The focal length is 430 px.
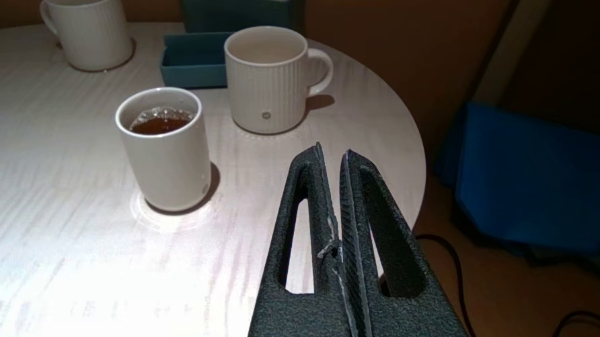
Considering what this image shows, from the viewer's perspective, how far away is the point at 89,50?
2.012 feet

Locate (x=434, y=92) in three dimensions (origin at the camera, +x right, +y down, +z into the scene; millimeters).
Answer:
(278, -155, 896)

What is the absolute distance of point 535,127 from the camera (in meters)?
0.802

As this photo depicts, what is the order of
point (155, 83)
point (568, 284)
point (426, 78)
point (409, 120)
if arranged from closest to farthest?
1. point (409, 120)
2. point (155, 83)
3. point (568, 284)
4. point (426, 78)

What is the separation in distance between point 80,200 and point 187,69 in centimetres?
21.9

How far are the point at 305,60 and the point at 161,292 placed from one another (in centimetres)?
26.9

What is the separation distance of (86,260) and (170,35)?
0.337 metres

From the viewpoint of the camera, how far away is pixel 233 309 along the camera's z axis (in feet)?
1.161

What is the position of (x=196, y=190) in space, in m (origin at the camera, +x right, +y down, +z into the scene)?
(-0.100, 0.022, 0.421)

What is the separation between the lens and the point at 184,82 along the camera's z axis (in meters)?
0.586

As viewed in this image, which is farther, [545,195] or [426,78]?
[426,78]

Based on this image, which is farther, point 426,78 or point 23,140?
point 426,78

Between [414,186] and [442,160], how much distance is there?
478 mm

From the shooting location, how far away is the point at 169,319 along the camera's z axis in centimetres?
34.9

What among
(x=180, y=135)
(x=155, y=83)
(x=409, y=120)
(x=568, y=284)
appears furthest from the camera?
(x=568, y=284)

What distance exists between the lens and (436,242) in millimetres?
781

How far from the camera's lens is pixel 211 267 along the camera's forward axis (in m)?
0.385

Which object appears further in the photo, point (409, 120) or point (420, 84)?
point (420, 84)

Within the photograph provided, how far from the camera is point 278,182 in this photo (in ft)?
1.502

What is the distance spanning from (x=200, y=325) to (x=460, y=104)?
0.757 metres

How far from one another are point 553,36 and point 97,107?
73.7 centimetres

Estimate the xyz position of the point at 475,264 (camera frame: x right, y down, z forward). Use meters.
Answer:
(0.308, 0.169, 0.748)

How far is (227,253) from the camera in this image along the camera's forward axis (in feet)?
1.298
